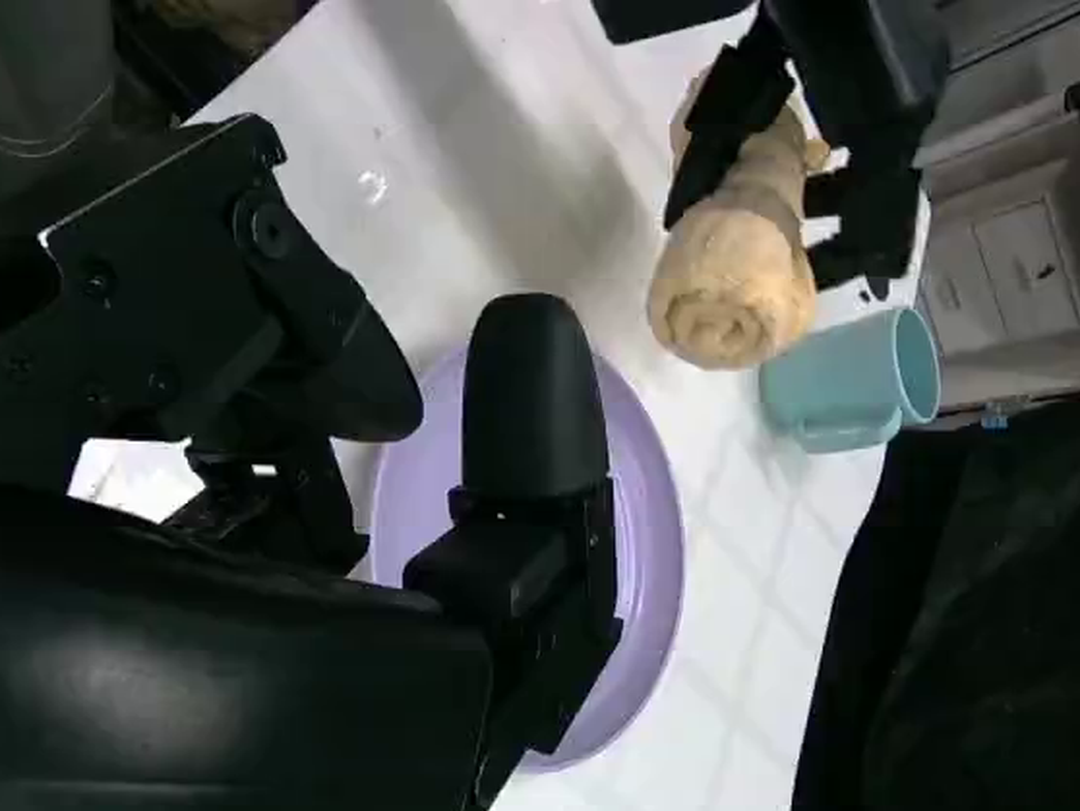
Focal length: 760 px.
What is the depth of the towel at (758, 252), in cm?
32.9
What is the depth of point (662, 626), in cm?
37.3
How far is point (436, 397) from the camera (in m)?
0.33
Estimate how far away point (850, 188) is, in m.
0.32
